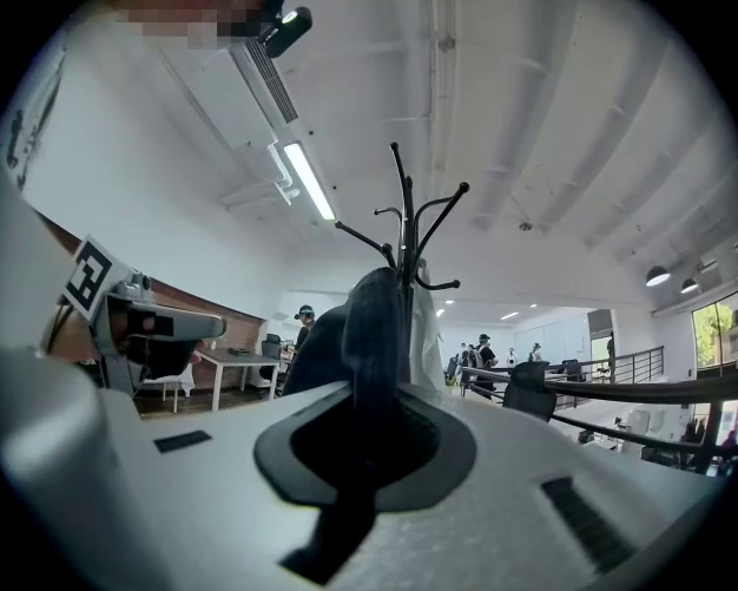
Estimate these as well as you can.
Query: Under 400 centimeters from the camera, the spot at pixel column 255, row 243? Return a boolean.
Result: true
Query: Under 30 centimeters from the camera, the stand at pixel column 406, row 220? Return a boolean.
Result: false
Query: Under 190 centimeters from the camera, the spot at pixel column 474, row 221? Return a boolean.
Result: false
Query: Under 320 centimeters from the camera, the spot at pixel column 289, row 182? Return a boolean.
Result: true
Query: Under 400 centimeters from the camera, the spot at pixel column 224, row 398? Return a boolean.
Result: true
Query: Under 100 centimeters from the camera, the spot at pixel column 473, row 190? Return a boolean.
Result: false
